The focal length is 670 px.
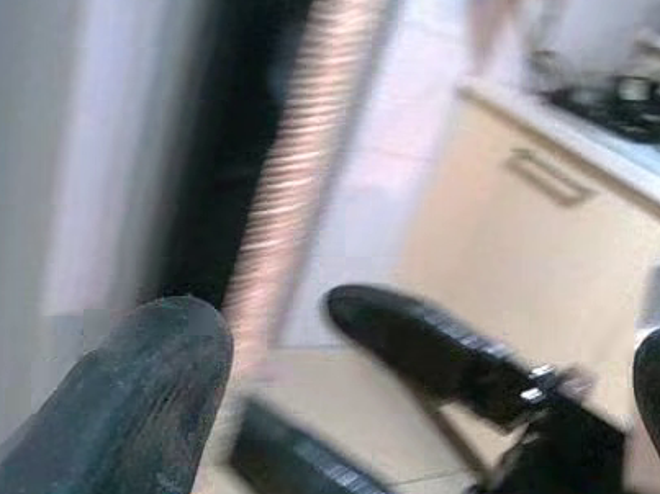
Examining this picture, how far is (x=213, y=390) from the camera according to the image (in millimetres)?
93

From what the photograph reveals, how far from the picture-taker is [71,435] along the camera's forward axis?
0.209ft

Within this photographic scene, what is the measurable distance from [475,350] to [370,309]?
37 mm

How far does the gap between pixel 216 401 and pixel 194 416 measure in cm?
1.2

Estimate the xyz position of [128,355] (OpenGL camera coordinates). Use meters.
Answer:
(-0.023, -0.013, -0.076)

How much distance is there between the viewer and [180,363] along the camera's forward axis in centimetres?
8.0

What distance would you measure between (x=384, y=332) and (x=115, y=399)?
0.16 meters

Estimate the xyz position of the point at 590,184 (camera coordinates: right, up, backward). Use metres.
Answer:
(0.419, 0.101, -1.048)

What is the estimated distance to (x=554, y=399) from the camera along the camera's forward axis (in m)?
0.19

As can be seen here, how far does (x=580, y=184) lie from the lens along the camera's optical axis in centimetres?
105.7

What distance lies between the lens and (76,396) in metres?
0.07

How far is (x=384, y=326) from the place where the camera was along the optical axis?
0.22 metres

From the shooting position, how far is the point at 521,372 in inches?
7.98

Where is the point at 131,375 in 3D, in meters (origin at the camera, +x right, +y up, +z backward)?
(-0.021, -0.014, -0.073)

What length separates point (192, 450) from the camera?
0.282 ft
